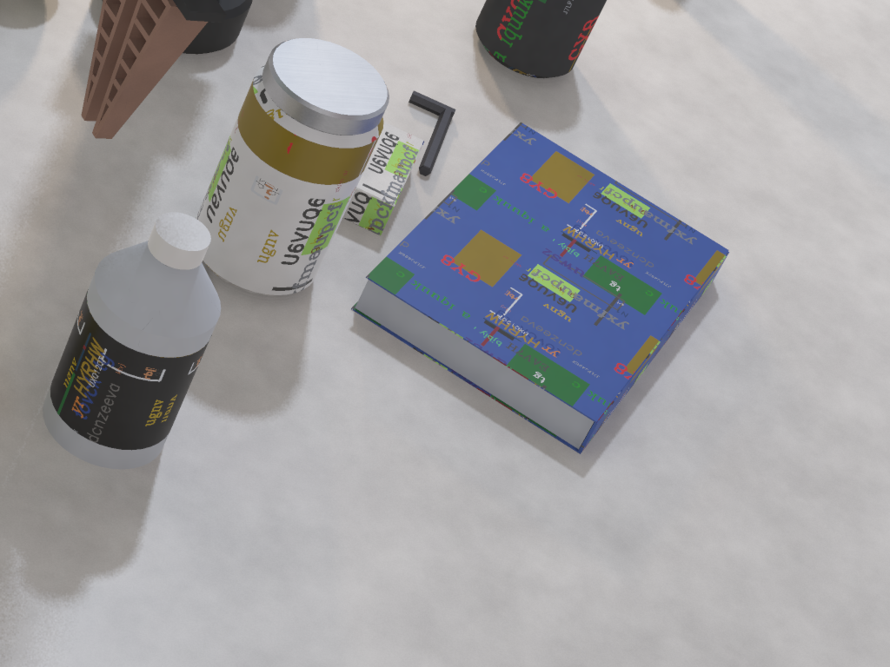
Looking at this photo, what's the depth of the book at <542, 285>?
1) 1.70 m
2) 3.10 m
3) 5.64 m
4) 10.27 m
1) 1.70 m
Looking at this photo, what's the depth of the jar at <292, 166>?
1) 0.84 m
2) 1.57 m
3) 0.45 m
2) 1.57 m
Looking at this photo, what's the depth of the bottle at <135, 347>?
1) 2.98 m
2) 1.42 m
2) 1.42 m
Looking at this photo, what's the depth of the spot at <600, 254>?
1) 1.75 m
2) 0.57 m
3) 0.33 m
4) 1.00 m
1) 1.75 m
Looking at this photo, what's the depth of the hex key at <438, 129>?
1) 1.82 m
2) 0.84 m
3) 0.38 m
1) 1.82 m
Looking at this photo, what's the depth of the spot at <129, 6>?
1) 3.03 m
2) 1.46 m
2) 1.46 m
At what distance from the camera does the spot at <244, 77> appear?
1) 0.93 m
2) 0.49 m
3) 1.80 m
4) 3.45 m
3) 1.80 m
